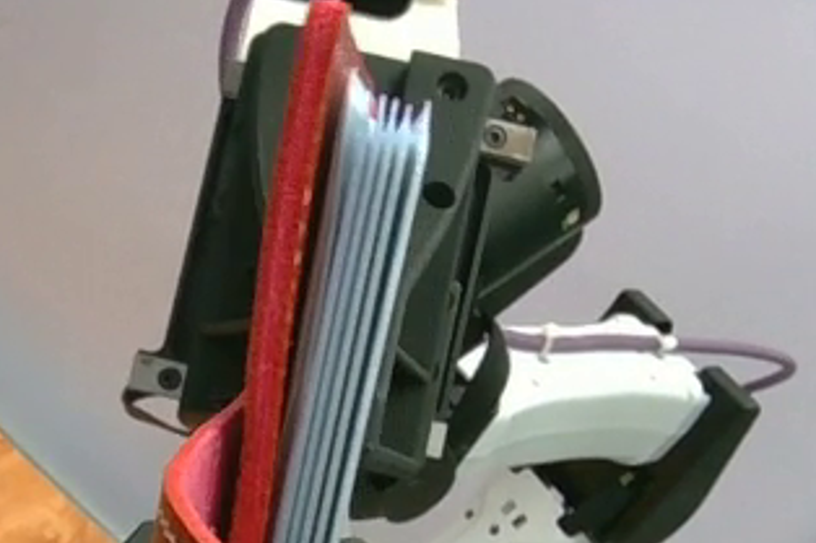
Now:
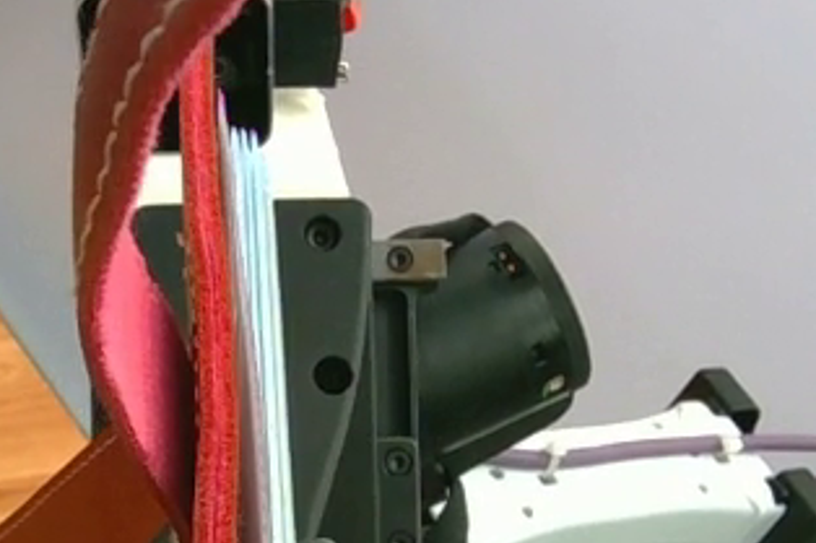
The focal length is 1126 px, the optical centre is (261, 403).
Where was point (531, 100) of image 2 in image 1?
out of view
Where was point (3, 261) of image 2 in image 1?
out of view
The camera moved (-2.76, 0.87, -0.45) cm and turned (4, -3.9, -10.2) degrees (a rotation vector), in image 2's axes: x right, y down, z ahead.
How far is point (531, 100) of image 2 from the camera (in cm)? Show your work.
Same point in image 1: out of view, so can't triangulate
Depth: about 86.5 cm
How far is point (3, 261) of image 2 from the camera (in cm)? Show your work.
Same point in image 1: out of view, so can't triangulate
Depth: about 108.4 cm
